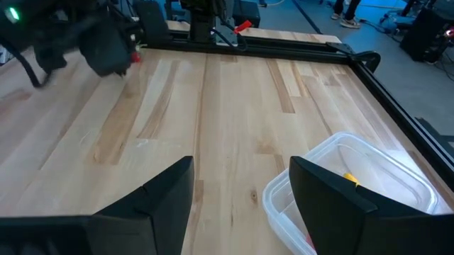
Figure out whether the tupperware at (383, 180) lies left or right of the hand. Right, judging by the image.
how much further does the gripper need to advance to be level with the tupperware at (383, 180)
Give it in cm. That'd be 16.9 cm.
